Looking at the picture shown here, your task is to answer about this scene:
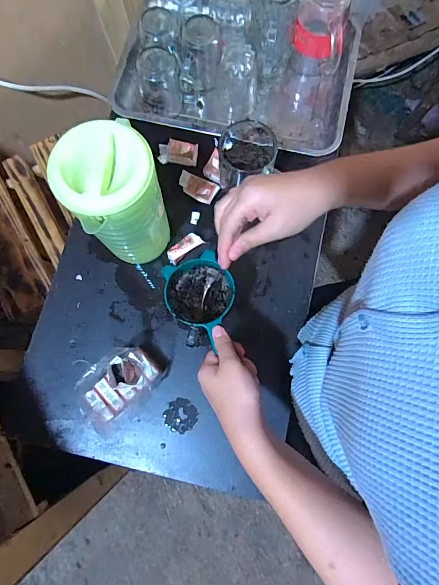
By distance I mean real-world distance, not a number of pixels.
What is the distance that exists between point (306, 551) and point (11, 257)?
66.7cm

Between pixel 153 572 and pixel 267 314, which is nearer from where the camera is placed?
pixel 267 314

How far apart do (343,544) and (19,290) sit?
643mm

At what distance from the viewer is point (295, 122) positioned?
2.017 feet

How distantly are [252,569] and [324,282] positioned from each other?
97.8 cm

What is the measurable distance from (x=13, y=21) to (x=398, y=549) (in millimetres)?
893

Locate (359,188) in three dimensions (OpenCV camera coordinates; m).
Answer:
(0.134, -0.099, 0.338)

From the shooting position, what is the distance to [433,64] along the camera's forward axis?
1.432m

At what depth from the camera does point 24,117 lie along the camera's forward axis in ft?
2.605

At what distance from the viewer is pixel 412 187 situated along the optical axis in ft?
1.081

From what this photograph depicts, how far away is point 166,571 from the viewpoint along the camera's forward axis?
1.110 meters

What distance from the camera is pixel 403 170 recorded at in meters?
0.330

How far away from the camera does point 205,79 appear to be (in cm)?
60.7

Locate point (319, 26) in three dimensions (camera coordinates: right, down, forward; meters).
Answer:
(0.165, -0.440, 0.585)

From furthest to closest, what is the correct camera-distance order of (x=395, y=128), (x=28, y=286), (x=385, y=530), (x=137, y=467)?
(x=395, y=128)
(x=28, y=286)
(x=137, y=467)
(x=385, y=530)

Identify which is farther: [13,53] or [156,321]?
[13,53]

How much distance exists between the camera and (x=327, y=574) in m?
0.283

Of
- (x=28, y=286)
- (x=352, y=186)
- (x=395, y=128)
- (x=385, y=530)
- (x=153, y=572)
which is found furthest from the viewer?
(x=395, y=128)

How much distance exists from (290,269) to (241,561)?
1066 mm

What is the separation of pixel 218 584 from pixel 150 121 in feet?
4.336

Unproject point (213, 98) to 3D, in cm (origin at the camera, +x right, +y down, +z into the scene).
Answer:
(-1.1, -34.0, 61.9)

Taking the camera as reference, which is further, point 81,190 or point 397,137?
point 397,137

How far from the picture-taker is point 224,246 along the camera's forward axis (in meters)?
0.358
